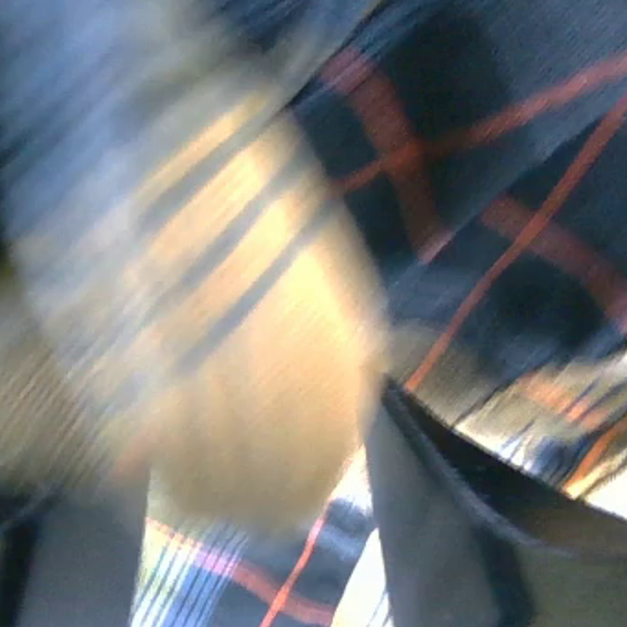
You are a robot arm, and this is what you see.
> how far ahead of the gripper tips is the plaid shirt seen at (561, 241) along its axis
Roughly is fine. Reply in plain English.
In the pointing direction, the distance still to close between the jaws and the plaid shirt is 7 millimeters.
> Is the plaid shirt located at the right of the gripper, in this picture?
Yes
